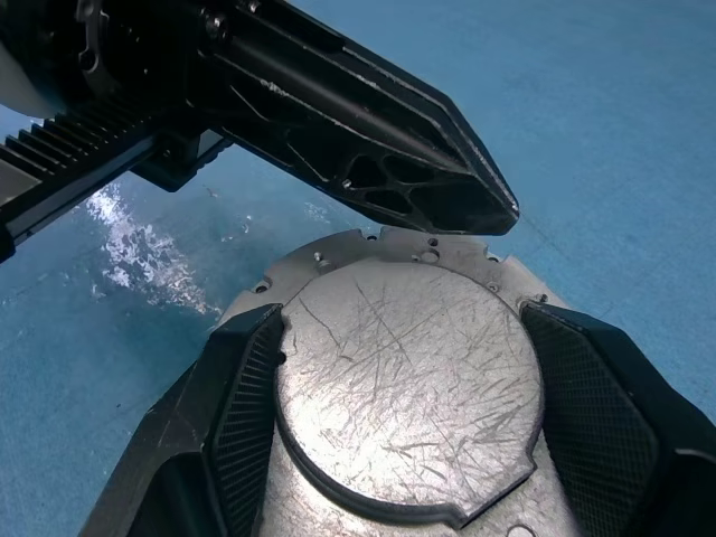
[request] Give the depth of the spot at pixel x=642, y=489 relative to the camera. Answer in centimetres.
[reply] ~6.1 cm
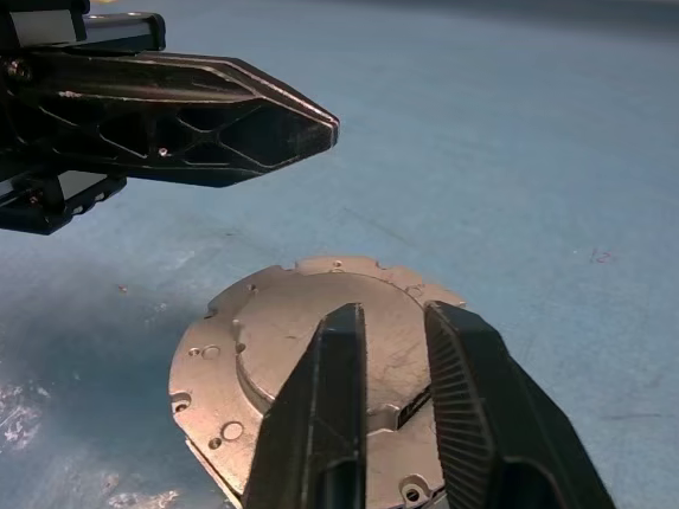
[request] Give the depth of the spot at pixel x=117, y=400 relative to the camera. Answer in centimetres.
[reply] ~17.7 cm
